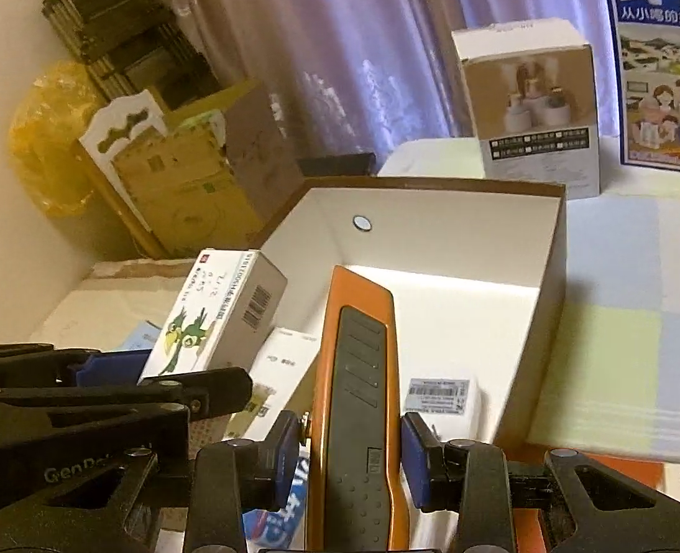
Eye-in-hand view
How far into the scene is point (620, 349), counting from the camera (cm)? Tell me briefly.
Answer: Looking through the camera, point (620, 349) is about 33.3 cm away.
Report the depth value at point (257, 91). Measure in cm. Tell me briefly.
Answer: Point (257, 91) has a depth from the camera of 112.1 cm.
Distance of point (188, 193) from the lens (cm)? Tell me briefly.
Answer: Looking through the camera, point (188, 193) is about 116.2 cm away.
